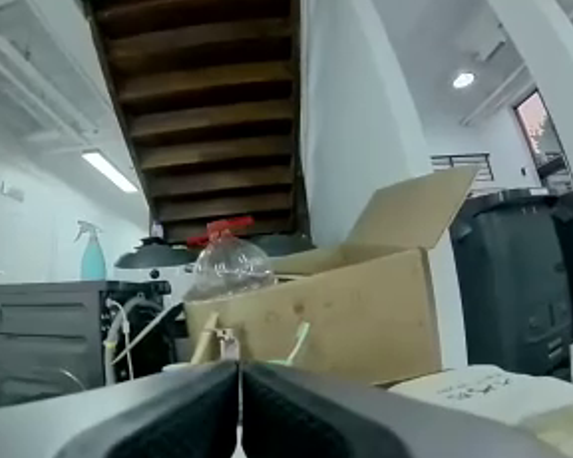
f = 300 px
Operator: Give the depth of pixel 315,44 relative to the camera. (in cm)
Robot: The camera is 183.3 cm from pixel 315,44.
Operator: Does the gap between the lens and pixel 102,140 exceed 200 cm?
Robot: yes
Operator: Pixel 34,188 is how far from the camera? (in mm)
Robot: About 2350 mm.
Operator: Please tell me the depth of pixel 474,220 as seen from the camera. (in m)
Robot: Around 1.044 m.
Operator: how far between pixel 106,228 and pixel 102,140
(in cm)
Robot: I'd say 160.8 cm.
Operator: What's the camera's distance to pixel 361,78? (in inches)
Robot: The depth is 48.5 in.
